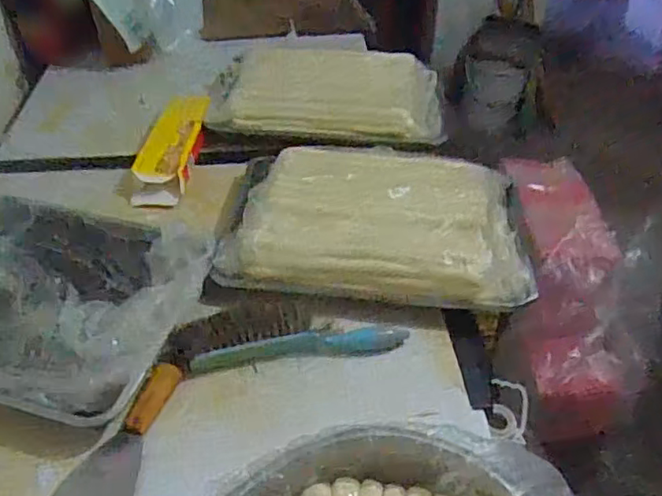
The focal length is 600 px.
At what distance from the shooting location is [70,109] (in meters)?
1.364

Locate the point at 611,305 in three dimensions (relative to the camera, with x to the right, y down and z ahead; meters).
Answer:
(0.679, 0.140, 1.443)

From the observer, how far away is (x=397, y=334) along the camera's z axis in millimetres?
865

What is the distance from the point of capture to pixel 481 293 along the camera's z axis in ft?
2.781

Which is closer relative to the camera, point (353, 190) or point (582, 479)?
point (353, 190)

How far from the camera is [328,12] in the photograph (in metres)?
1.788

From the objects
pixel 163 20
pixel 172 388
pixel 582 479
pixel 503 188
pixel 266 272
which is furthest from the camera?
pixel 163 20

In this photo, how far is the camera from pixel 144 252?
963 mm

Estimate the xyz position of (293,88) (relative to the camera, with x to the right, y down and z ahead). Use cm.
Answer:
(-8.9, -37.7, 141.3)

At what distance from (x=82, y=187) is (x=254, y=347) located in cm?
51.8

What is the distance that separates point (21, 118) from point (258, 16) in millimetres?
706

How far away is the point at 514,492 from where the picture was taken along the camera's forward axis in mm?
594

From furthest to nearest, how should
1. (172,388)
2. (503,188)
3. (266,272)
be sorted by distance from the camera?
(503,188) → (266,272) → (172,388)

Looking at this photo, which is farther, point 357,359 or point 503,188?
point 503,188

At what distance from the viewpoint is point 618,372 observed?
1.397 meters

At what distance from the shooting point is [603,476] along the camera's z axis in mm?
1359

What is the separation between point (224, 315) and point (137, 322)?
0.121m

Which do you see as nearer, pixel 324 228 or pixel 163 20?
pixel 324 228

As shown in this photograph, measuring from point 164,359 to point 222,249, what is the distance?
8.09 inches

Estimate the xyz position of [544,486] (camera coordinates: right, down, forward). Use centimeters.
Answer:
(22.4, 25.2, 62.8)

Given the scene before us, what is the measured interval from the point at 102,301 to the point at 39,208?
29.3 centimetres

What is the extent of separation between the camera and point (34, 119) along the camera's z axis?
1395mm

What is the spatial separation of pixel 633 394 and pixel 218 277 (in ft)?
3.424
